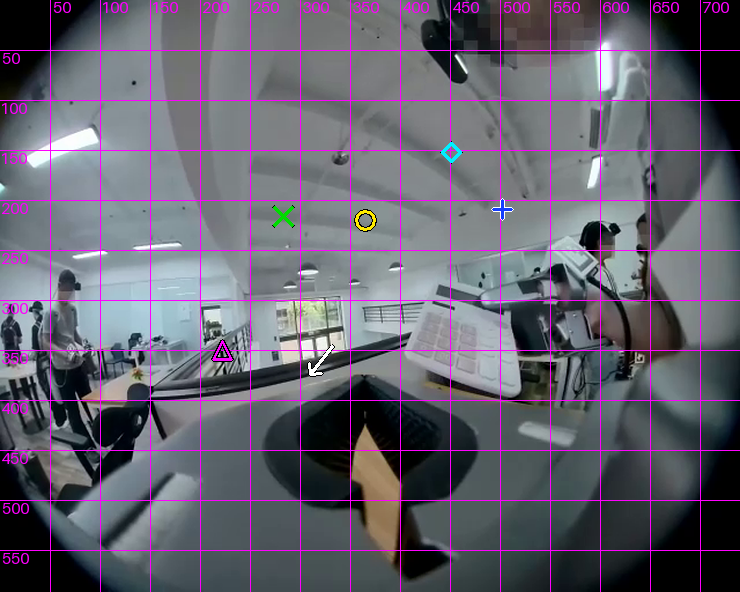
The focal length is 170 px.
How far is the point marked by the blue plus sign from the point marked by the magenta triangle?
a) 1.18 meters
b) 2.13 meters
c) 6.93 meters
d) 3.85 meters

c)

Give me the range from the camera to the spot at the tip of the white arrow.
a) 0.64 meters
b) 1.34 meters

a)

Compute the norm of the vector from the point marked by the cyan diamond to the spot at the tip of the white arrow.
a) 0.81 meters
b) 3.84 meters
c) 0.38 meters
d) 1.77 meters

b)

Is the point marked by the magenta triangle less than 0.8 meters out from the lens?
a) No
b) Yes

a)

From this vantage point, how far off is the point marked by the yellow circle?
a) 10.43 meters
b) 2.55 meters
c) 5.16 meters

c)

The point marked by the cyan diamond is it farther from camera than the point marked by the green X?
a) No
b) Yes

a)

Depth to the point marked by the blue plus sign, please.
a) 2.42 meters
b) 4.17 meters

b)

